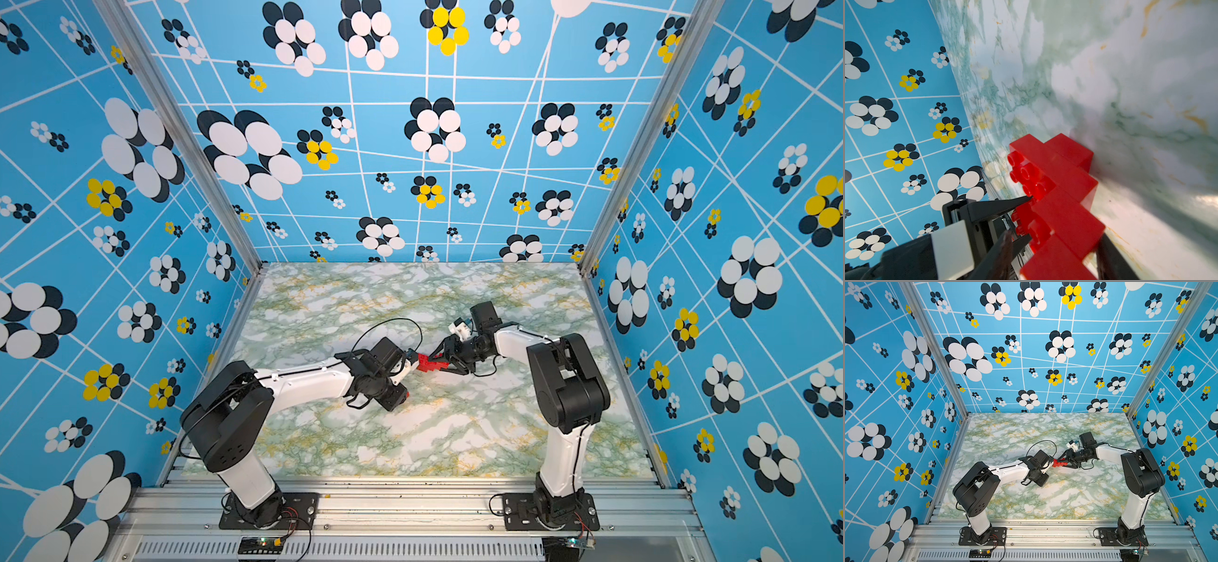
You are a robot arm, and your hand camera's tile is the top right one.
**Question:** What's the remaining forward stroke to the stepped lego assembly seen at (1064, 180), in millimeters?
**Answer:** About 17 mm.

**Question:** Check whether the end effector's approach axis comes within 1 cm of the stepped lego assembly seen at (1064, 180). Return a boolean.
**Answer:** false

